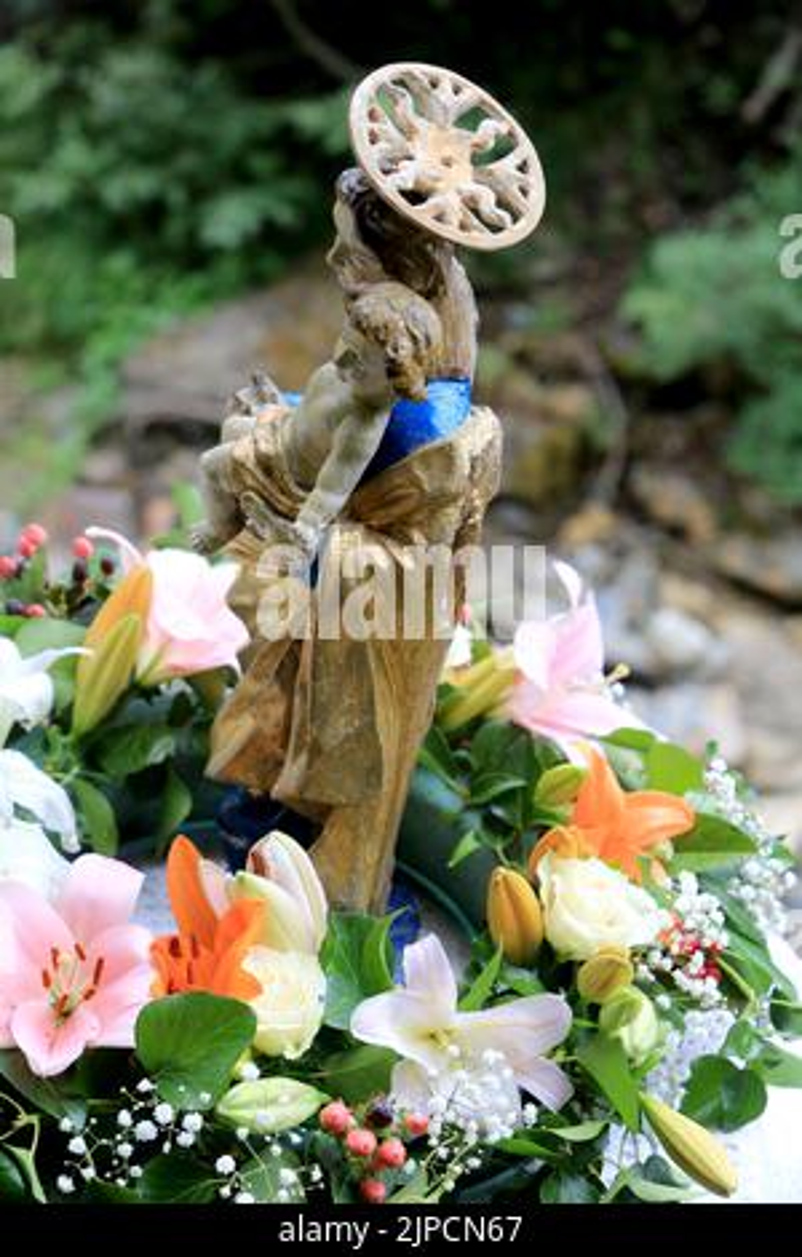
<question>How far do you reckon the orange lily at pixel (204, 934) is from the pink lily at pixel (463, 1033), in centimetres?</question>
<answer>17.9</answer>
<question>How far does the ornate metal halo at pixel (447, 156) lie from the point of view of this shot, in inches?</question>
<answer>59.4</answer>
